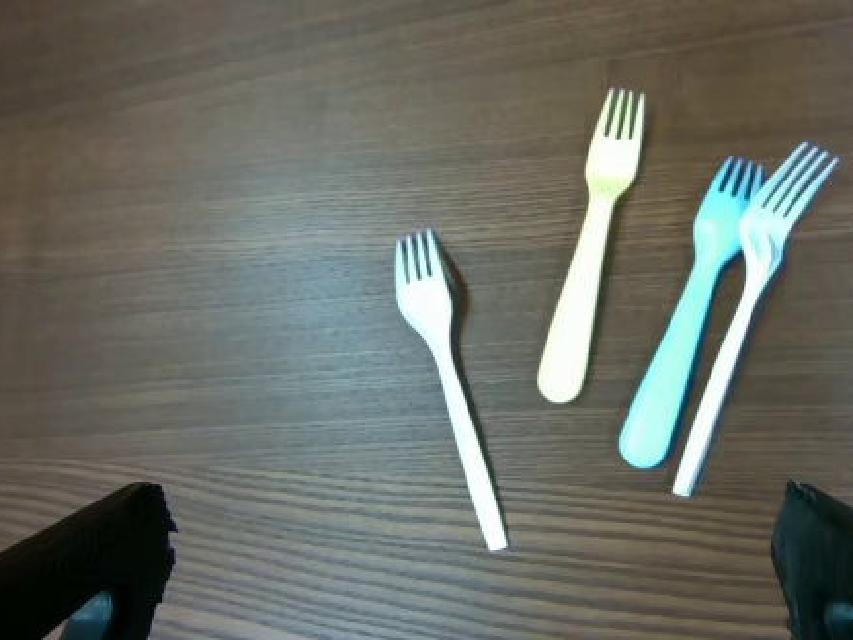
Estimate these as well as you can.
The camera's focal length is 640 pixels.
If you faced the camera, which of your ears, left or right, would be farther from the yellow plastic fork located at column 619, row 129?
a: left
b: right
b
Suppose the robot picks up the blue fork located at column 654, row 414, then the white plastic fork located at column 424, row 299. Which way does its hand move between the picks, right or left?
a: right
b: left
b
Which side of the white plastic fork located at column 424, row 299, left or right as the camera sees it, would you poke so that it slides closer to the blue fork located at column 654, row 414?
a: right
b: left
b
